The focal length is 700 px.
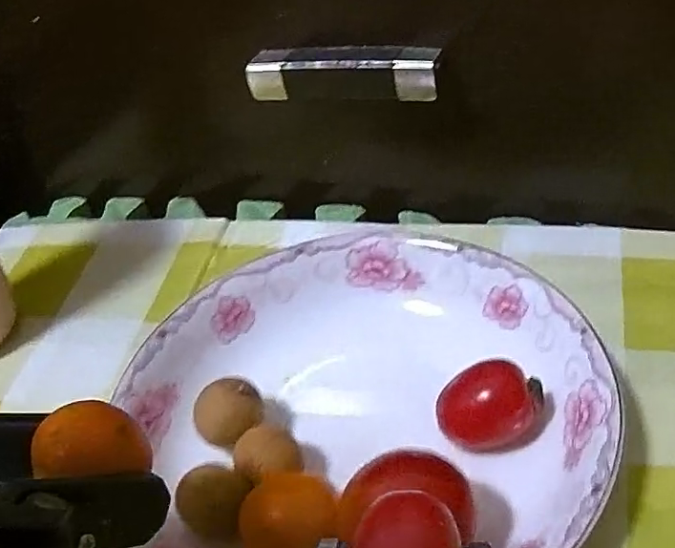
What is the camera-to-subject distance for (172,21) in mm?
342

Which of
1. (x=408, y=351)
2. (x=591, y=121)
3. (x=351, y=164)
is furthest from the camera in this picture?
(x=351, y=164)

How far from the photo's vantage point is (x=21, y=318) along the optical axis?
359 millimetres

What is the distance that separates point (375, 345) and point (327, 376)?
0.078ft

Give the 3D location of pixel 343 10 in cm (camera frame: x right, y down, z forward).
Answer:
(0.1, -12.2, 31.3)

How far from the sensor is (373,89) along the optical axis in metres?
0.32

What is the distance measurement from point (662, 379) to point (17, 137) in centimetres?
39.3

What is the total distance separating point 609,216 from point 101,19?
28.1 centimetres

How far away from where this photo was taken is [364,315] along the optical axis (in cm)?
30.0

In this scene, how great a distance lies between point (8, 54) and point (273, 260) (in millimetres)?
229

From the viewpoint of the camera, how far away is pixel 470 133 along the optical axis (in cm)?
33.2

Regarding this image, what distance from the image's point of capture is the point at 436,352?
28.2 cm

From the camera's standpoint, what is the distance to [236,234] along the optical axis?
1.231ft

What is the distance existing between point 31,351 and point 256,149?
15.6 centimetres

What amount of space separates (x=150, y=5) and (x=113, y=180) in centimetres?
12.1

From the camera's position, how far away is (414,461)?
20.1 cm

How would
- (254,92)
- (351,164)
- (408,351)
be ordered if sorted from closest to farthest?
(408,351), (254,92), (351,164)

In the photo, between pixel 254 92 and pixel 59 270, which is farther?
pixel 59 270

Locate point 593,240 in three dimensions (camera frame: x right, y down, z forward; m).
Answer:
(0.120, -0.019, 0.325)

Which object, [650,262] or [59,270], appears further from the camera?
[59,270]

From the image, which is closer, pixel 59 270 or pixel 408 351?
pixel 408 351

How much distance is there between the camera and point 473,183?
0.35 m

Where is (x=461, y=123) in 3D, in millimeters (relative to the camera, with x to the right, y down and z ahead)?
(57, -72, 330)
